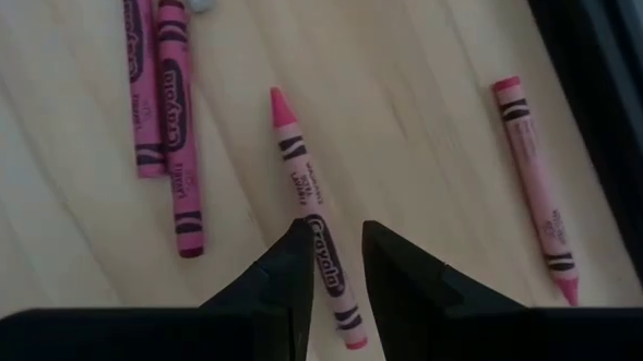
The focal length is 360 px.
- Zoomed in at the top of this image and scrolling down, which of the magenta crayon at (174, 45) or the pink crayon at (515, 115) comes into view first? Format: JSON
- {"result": "the magenta crayon"}
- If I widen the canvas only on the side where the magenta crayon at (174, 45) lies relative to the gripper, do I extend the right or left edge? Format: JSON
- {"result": "left"}
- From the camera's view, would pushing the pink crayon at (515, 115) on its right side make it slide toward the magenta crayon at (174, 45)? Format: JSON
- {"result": "yes"}
